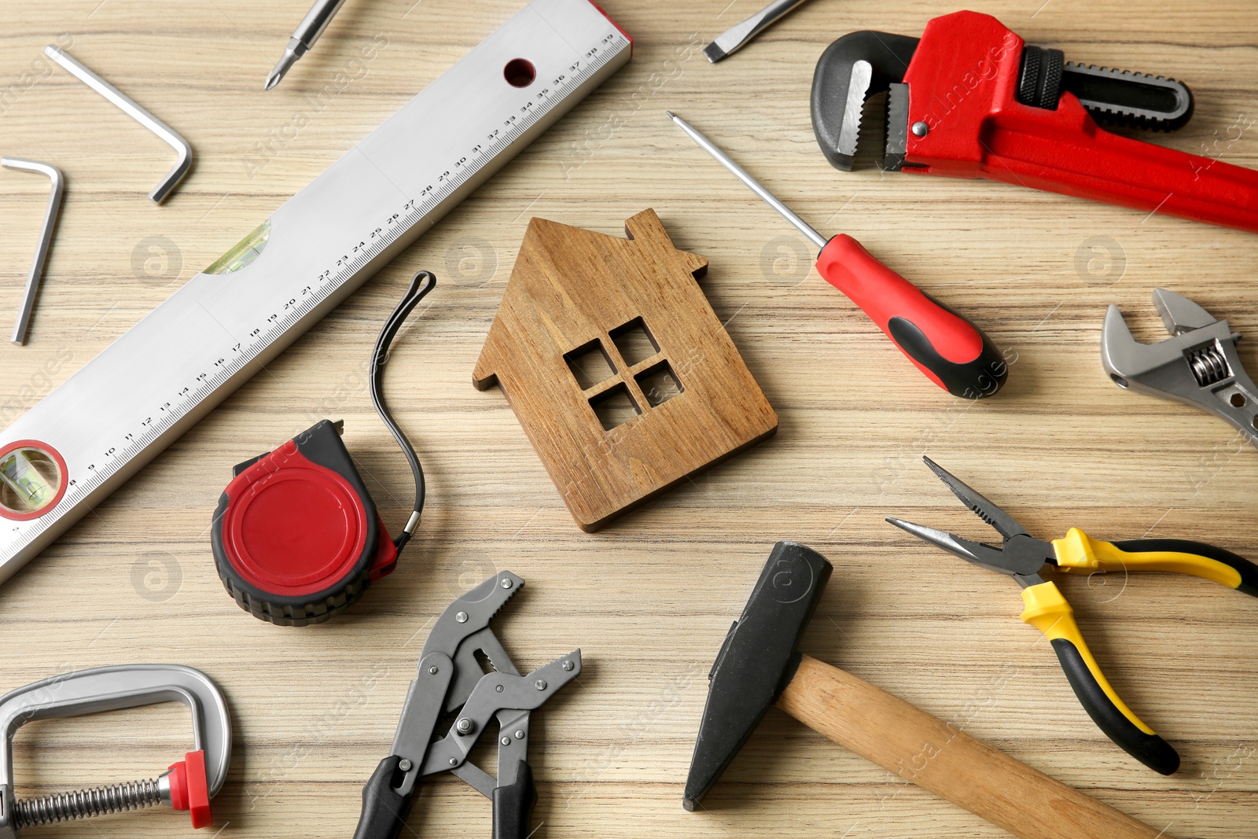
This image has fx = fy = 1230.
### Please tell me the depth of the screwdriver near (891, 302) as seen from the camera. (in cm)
About 55.8 cm.

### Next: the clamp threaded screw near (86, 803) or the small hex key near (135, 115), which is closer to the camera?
The clamp threaded screw.

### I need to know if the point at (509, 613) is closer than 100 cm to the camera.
Yes.

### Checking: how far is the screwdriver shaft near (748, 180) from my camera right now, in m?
About 0.597 m.

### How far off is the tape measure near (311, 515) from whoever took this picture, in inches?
About 21.2 in.

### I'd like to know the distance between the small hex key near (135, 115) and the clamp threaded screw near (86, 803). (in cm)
About 32.5 cm.

